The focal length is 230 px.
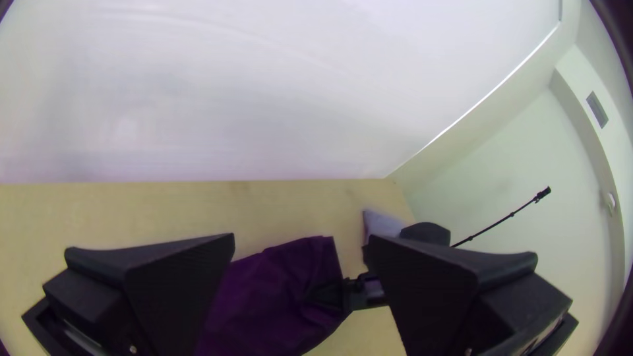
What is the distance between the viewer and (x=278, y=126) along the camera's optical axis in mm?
524

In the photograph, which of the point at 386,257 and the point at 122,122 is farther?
the point at 122,122

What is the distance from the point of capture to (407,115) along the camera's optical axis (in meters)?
0.682

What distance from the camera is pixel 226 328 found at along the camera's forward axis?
26.8 cm

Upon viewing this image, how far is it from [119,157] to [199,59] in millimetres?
291

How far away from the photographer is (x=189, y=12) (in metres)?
0.224

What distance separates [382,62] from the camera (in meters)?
0.441

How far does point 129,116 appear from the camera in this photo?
1.055 feet

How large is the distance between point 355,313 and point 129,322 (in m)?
0.475

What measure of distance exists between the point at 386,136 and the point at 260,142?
46.2cm

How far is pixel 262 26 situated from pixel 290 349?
0.507 meters

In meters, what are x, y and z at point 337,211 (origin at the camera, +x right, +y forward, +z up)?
(0.089, 0.546, -0.070)

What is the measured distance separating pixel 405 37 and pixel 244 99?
37.5 cm

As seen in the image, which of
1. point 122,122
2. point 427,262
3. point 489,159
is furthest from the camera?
point 489,159

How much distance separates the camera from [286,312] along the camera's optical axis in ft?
1.067

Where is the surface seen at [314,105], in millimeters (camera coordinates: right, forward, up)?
(31, 503, 178)

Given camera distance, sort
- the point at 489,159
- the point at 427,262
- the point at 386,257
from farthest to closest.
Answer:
the point at 489,159 > the point at 386,257 > the point at 427,262

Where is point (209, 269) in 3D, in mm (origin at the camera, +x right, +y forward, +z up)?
(-36, 80, -35)

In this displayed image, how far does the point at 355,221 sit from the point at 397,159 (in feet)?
1.897

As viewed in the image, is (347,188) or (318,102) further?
(347,188)

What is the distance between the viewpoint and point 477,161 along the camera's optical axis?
1.442 m

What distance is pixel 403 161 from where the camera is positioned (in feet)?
3.449

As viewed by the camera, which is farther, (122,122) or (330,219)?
(330,219)
